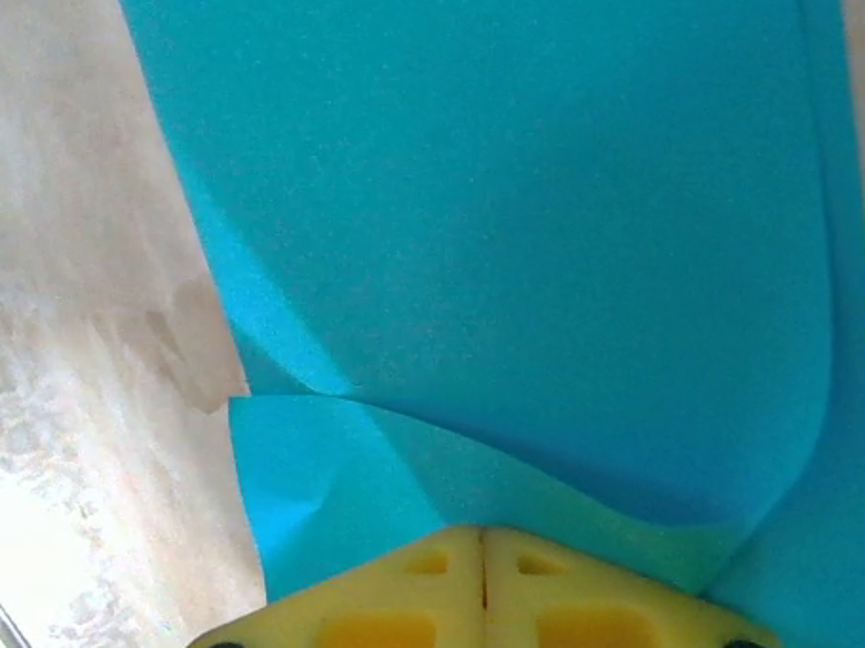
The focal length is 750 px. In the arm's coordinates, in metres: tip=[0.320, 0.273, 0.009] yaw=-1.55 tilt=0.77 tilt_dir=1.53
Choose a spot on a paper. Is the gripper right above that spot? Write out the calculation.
Paper: at (499, 103)
Spot straight below the gripper: (492, 559)
Gap right in the image ≈ 0.001 m
Gap up in the image ≈ 0.057 m
Image right, in the arm's axes = (cos(yaw), sin(yaw)) = (cos(-1.55), sin(-1.55)) = (0.021, -1.000)
Image up, in the arm's axes = (-sin(yaw), cos(yaw)) = (1.000, 0.021)
Move = gap right × image right + gap up × image up = 0.001 × (0.021, -1.000) + 0.057 × (1.000, 0.021) = (0.057, 0.000) m
Goal = tip + move = (0.320, 0.273) + (0.057, 0.000) = (0.377, 0.273) m
Distance to move = √(0.057² + 0.000²) = 0.057 m
Lined up (within 0.02 m)? 0.057 ≥ 0.02, so no
